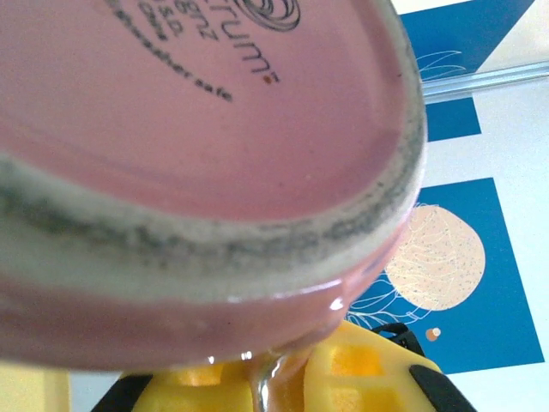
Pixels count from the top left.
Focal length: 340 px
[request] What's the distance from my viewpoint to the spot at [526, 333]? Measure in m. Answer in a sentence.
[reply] Relative to the camera, the spot at [526, 333] sits at a depth of 0.730 m.
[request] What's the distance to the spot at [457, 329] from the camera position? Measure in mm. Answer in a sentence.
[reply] In this image, the depth of the spot at [457, 329] is roughly 743 mm.
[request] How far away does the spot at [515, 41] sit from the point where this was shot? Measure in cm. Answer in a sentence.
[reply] The depth of the spot at [515, 41] is 70.3 cm.
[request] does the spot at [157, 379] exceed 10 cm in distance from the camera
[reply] no
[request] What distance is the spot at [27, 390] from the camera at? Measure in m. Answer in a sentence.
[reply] Looking through the camera, the spot at [27, 390] is about 0.301 m away.
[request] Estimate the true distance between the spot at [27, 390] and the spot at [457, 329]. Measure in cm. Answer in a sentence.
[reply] The distance separating the spot at [27, 390] and the spot at [457, 329] is roughly 77.6 cm.
